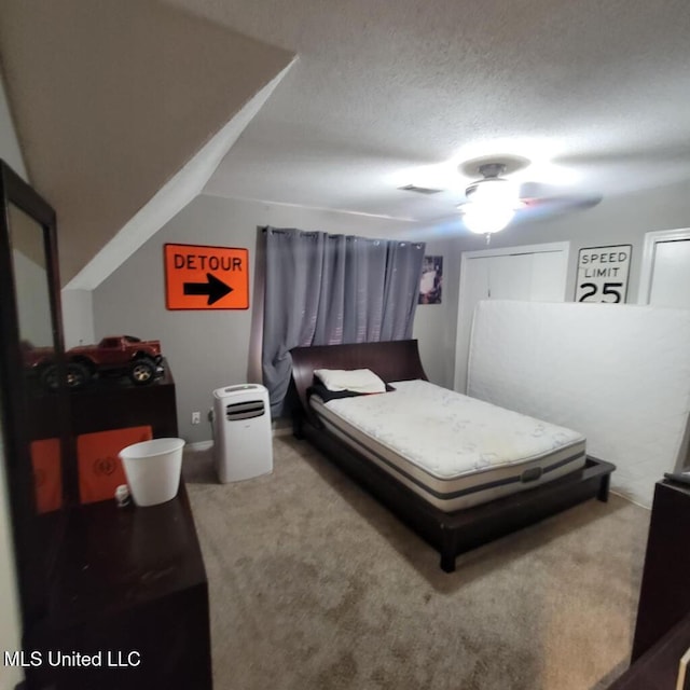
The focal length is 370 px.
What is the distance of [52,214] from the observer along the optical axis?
1275mm

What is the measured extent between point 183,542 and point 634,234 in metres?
3.56

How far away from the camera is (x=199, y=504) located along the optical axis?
2.59m

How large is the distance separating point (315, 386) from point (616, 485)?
258 centimetres

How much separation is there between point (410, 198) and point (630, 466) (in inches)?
106

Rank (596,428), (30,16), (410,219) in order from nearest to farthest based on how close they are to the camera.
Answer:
(30,16), (596,428), (410,219)

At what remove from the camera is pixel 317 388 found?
11.6 ft

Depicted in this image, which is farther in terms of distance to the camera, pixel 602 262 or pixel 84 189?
pixel 602 262

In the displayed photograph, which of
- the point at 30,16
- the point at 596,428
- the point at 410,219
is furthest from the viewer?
the point at 410,219

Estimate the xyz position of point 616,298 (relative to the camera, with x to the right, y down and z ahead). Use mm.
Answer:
(2193, -379, 2967)

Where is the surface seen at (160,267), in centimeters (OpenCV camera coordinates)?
(-156, -65, 310)

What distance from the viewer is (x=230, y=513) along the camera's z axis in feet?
8.13

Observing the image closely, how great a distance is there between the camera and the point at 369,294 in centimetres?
402

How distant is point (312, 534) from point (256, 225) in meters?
2.64

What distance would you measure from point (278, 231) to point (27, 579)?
3060 mm

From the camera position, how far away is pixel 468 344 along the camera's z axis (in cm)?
436

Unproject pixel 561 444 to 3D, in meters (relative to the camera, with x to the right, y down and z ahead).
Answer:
(1.43, 0.66, 2.42)

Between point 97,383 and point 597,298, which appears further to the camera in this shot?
point 597,298

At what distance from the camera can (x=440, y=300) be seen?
4.62m

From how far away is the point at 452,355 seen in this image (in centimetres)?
463

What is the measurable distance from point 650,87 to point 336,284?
2.72 metres

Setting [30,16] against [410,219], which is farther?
[410,219]

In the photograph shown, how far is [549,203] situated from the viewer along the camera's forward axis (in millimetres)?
3061
